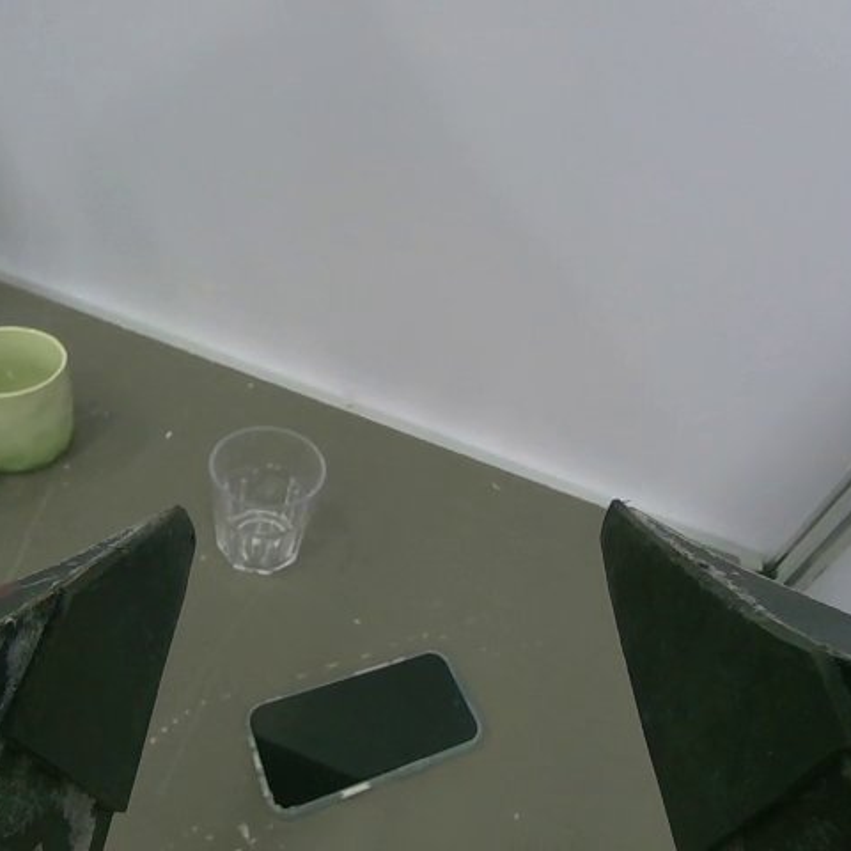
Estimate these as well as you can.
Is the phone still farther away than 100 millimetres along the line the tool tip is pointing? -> No
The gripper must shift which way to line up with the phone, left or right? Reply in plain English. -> The phone lies to the gripper's left.
